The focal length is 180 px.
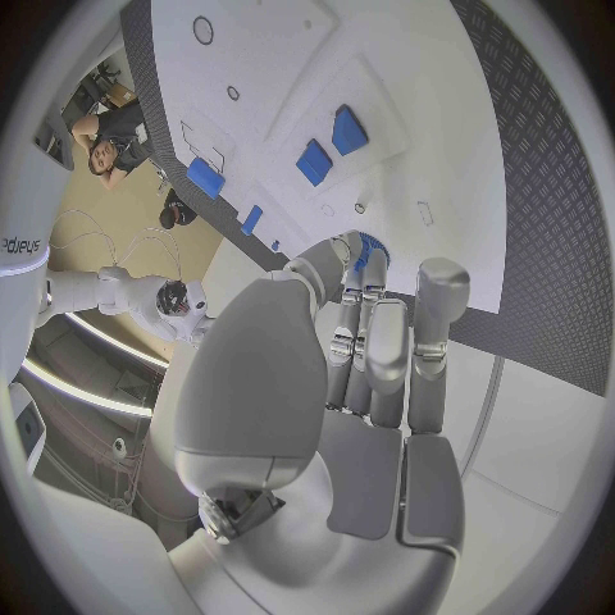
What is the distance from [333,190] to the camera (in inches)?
5.88

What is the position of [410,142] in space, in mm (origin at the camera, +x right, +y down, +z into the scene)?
(60, -81, 77)

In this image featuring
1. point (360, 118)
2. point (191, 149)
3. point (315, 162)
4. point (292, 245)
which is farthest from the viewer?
point (292, 245)

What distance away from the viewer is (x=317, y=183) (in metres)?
0.121

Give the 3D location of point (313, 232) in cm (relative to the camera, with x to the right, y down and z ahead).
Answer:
(0.3, -8.5, 23.2)

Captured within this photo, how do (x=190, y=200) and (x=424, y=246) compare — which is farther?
(x=190, y=200)

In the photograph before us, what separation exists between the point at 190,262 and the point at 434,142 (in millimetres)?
2715

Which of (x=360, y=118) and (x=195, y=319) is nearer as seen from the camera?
(x=360, y=118)

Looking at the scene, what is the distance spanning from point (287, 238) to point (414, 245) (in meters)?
0.200

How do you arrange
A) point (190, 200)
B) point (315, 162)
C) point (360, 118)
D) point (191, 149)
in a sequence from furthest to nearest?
point (190, 200), point (191, 149), point (315, 162), point (360, 118)

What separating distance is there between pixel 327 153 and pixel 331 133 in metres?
0.015

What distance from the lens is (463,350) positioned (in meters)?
0.626

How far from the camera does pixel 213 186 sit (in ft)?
0.736

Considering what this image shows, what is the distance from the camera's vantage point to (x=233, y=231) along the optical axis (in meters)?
0.504

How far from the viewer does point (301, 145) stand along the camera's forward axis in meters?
0.117

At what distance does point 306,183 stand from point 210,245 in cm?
248.8

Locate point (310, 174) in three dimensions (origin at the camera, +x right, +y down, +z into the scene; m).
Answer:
(0.000, -0.081, 0.116)

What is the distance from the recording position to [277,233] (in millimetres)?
283

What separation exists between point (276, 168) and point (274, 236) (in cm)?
14.2

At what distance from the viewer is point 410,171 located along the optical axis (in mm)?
93

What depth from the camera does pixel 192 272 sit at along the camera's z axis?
205.3cm

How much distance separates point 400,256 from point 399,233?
0.098ft
